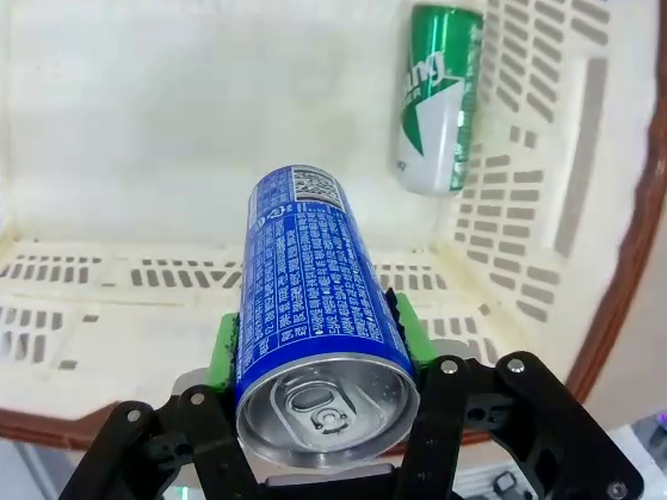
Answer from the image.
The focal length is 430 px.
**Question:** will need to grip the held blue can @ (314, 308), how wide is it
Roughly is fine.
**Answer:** 0.05 m, roughly.

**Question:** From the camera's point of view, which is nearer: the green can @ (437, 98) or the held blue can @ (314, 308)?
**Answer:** The held blue can is the nearer one.

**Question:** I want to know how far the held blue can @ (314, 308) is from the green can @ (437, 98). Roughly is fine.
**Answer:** approx 0.21 m

